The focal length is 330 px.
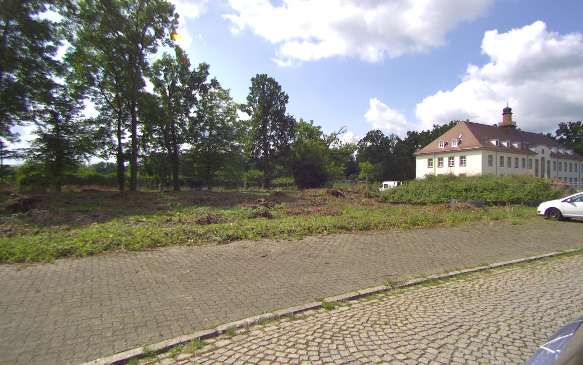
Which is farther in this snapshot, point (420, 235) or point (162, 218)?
point (162, 218)

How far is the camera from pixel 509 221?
48.7 feet

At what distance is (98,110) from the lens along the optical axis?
40.0 m

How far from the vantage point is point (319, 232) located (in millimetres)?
10456

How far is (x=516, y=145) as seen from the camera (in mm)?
75305

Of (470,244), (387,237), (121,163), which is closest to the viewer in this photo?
(470,244)

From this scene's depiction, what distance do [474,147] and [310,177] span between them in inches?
1360

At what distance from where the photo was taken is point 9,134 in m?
31.4

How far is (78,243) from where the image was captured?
7.09m

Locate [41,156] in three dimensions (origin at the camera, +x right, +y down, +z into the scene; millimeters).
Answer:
(-24967, -2532, 32575)

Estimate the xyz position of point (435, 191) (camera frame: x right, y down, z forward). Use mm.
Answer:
(13672, 845, 31834)

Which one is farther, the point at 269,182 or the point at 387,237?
the point at 269,182

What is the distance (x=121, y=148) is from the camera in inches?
1581

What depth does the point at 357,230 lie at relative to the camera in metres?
10.9

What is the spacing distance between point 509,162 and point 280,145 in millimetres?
49483

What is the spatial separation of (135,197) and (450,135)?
233 feet

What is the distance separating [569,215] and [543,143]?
3113 inches

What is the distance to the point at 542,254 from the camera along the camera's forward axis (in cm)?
795

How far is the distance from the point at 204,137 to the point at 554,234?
141 feet

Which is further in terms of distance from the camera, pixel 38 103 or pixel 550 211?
pixel 38 103

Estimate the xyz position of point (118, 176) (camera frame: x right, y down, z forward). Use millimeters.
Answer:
(-20922, -712, 39652)

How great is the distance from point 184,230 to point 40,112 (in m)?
30.0

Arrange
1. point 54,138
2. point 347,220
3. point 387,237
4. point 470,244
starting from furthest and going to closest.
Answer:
point 54,138, point 347,220, point 387,237, point 470,244
